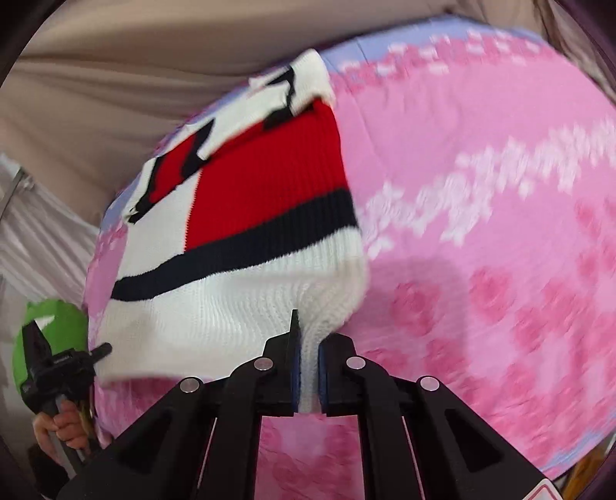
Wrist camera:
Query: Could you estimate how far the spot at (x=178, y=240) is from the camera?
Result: 30.8 cm
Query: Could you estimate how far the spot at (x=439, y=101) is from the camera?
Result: 21.5 cm
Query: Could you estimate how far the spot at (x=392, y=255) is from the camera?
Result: 18.7 cm
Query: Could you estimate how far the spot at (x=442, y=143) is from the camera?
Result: 19.8 cm
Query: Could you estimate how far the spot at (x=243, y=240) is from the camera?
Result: 24.6 cm
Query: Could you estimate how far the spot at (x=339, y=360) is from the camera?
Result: 9.0 cm
